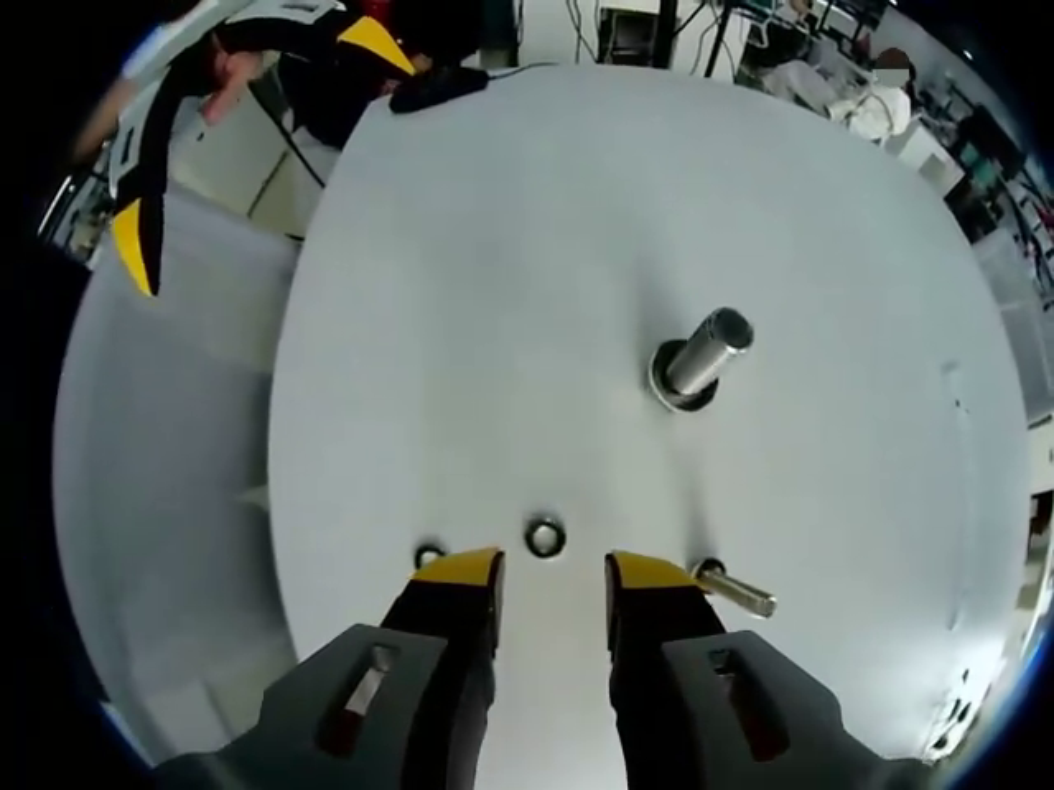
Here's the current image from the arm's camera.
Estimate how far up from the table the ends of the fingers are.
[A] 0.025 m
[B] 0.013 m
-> [A] 0.025 m
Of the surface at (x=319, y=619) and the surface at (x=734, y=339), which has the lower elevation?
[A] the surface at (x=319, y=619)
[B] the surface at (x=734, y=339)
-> [A] the surface at (x=319, y=619)
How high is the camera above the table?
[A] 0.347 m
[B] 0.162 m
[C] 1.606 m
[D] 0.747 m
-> [B] 0.162 m
